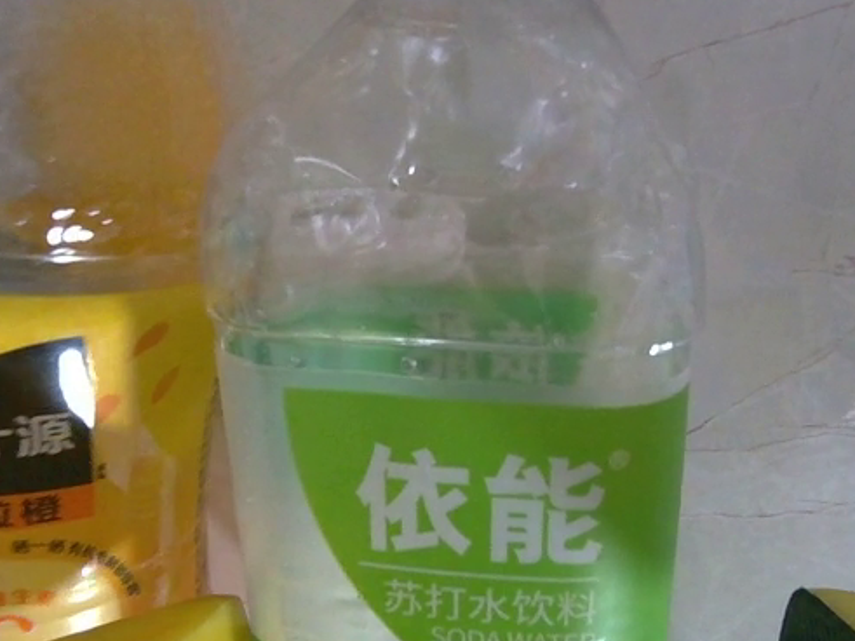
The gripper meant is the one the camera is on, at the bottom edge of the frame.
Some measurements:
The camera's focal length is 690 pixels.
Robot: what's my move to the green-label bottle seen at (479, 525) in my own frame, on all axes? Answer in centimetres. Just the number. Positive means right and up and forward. [-0.4, +2.3, -0.7]
